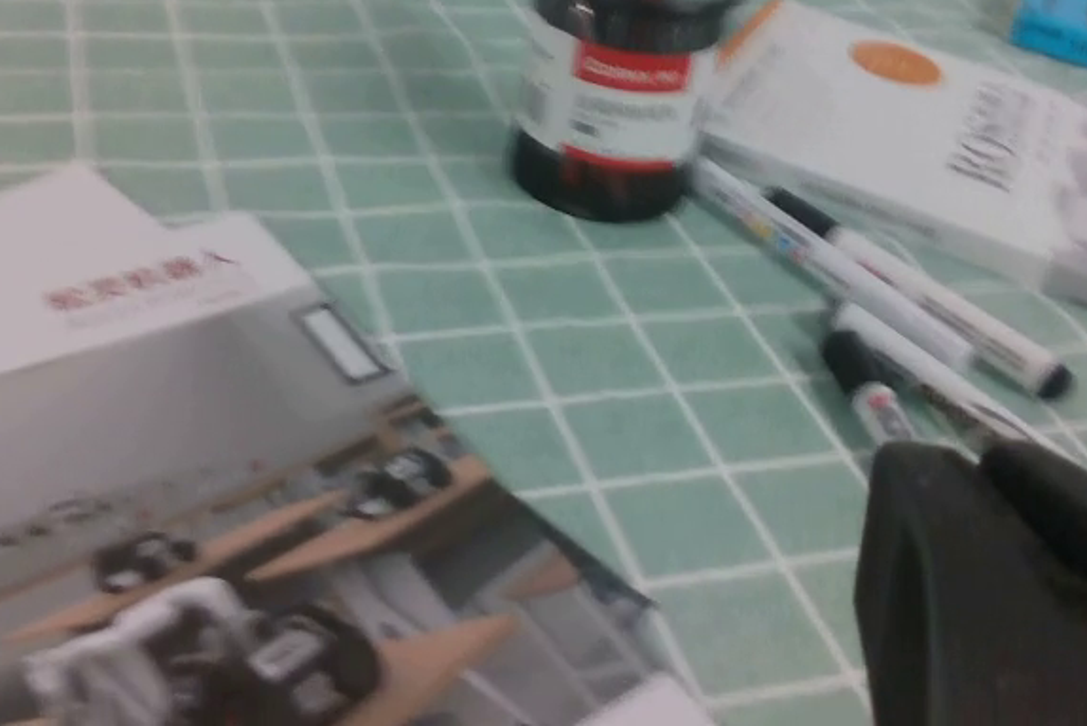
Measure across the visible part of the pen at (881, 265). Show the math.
Real size ≈ 15.9 cm
Opposite edges: (768, 190), (1067, 390)
Apparent size = √((1067 − 768)² + (390 − 190)²) = 360 px
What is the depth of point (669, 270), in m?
0.500
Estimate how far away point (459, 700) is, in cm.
30.8
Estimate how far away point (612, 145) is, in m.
0.507
